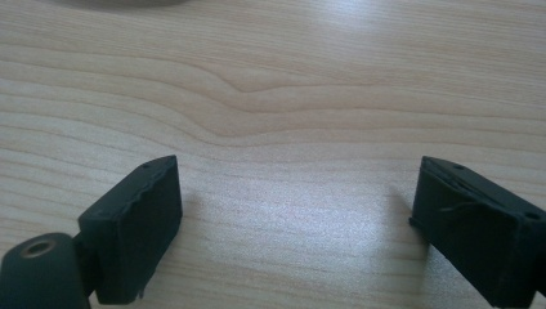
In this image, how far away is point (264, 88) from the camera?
128 millimetres

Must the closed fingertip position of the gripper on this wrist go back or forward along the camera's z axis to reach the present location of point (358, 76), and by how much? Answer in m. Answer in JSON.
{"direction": "forward", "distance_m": 0.018}

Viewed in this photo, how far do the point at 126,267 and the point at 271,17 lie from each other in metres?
0.137

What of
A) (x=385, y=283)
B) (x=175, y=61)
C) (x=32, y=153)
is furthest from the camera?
(x=175, y=61)

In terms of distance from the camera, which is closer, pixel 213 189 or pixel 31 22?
pixel 213 189

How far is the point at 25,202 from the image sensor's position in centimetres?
10.2

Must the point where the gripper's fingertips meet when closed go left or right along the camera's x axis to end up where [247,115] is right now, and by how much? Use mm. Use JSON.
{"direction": "left", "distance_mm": 19}

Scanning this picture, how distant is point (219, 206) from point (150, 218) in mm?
34

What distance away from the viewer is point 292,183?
0.347ft

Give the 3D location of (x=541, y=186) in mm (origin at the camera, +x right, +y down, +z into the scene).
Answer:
(102, 12, 105)

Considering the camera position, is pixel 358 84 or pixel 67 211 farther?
pixel 358 84

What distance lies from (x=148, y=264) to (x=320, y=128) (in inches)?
3.14

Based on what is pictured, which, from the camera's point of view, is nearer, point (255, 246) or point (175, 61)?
point (255, 246)

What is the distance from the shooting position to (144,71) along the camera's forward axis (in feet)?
0.435

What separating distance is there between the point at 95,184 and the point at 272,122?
7.3 cm

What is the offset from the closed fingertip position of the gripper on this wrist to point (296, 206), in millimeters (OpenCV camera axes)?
(0, 10, -11)

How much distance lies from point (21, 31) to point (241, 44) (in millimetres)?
117

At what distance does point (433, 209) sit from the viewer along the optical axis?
0.079 m

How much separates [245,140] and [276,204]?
0.096 feet

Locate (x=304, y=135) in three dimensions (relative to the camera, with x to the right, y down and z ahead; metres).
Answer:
(0.013, -0.008, 0.115)

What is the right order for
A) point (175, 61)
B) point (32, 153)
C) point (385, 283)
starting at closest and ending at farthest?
point (385, 283), point (32, 153), point (175, 61)

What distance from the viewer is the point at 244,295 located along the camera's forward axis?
88 mm

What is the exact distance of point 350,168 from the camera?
0.109 metres

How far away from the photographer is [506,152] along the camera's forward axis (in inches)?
4.39

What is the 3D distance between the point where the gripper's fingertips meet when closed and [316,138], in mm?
18

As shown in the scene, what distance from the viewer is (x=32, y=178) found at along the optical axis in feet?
0.351

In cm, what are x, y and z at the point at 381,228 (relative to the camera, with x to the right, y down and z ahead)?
(3.9, 2.6, 9.8)
